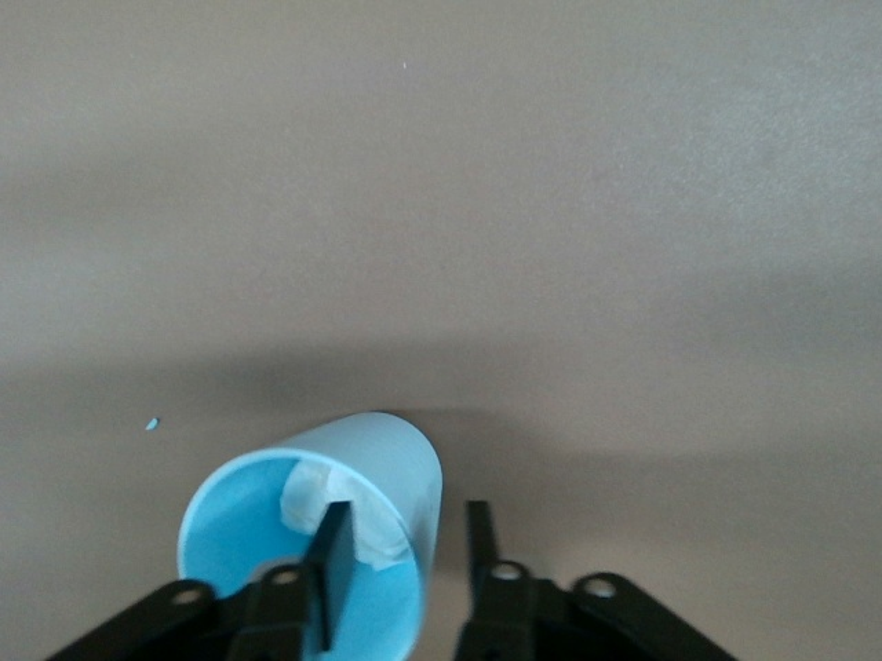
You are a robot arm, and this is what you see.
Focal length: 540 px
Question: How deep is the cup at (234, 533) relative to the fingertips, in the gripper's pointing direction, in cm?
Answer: 0.6 cm forward.

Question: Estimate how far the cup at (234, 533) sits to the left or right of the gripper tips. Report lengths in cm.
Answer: 5.6 cm to the left to line up with the cup at (234, 533).

